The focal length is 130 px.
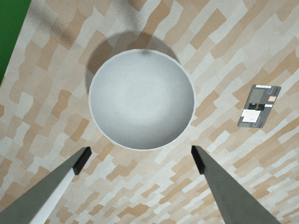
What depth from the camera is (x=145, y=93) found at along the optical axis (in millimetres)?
225

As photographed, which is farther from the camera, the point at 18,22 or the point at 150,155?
the point at 18,22

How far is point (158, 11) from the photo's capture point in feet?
0.602

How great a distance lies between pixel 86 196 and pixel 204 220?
352 millimetres

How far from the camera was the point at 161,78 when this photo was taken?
210 mm

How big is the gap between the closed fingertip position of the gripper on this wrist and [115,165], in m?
0.235

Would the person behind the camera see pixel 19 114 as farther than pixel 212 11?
Yes

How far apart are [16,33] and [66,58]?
111.5 cm

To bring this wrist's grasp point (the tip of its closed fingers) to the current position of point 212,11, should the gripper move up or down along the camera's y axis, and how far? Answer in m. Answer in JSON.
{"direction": "up", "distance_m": 0.176}

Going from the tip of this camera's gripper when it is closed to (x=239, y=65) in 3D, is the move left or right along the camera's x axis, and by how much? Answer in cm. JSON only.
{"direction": "right", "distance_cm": 15.9}

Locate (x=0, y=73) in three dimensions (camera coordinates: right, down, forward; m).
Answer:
(-1.143, -0.299, 0.960)

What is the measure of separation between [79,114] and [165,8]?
231mm

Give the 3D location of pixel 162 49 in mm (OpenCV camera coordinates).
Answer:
(21, -101, 202)

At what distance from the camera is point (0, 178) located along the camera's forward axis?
307 millimetres

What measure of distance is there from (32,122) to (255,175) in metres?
0.518

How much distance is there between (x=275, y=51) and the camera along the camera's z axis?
0.205m

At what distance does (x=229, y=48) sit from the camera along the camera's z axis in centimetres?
20.3

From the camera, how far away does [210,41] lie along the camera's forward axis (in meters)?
0.199

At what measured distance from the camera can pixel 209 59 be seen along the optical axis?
209 mm

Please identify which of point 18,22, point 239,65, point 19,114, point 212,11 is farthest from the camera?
point 18,22

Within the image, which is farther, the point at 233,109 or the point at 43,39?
the point at 233,109

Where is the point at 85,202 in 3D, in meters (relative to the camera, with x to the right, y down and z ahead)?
(-0.175, 0.248, 0.344)

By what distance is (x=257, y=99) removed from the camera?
235mm

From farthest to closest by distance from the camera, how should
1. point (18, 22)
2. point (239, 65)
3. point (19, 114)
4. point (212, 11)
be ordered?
point (18, 22)
point (19, 114)
point (239, 65)
point (212, 11)

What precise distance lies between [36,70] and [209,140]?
35.3cm

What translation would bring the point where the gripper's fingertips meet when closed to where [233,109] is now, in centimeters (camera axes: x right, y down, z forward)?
(16.9, -3.3, 15.0)

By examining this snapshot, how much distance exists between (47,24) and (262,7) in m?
0.319
